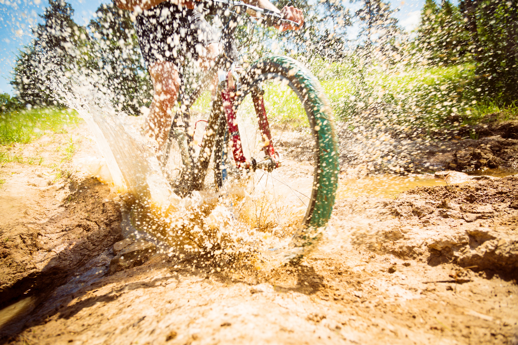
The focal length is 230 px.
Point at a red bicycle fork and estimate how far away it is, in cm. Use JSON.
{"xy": [234, 129], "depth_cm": 81.3}
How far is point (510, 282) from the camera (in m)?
0.455
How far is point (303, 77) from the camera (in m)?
0.603
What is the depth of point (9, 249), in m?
0.760
